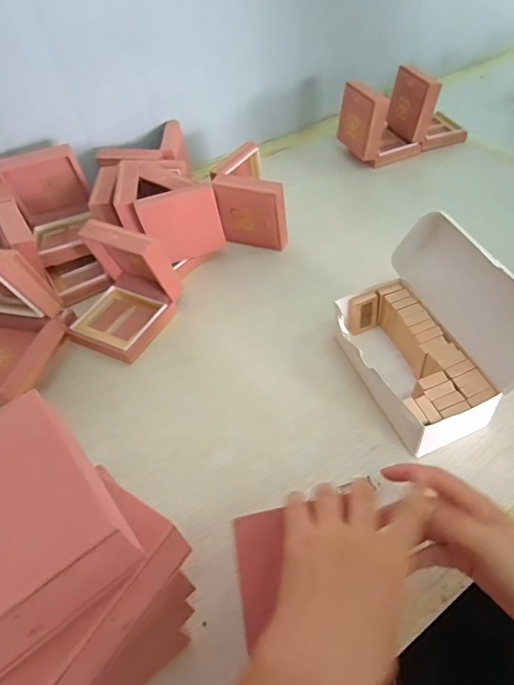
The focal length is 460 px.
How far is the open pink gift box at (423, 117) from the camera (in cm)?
77.2
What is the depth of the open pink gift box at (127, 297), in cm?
52.0
